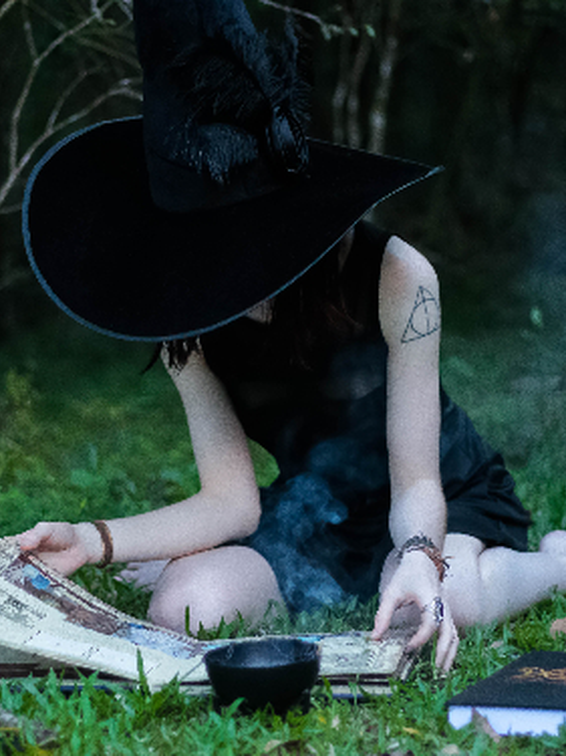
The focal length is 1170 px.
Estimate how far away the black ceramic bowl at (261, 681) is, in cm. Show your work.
Edge pixels: (203, 663), (319, 663)
Actual size ≈ 20.6 cm
Size in the image = 319 − 203 = 116 px
Distance from the camera = focal length × actual size ÷ size in the image = 1170 × 20.6 ÷ 116 = 207.8 cm
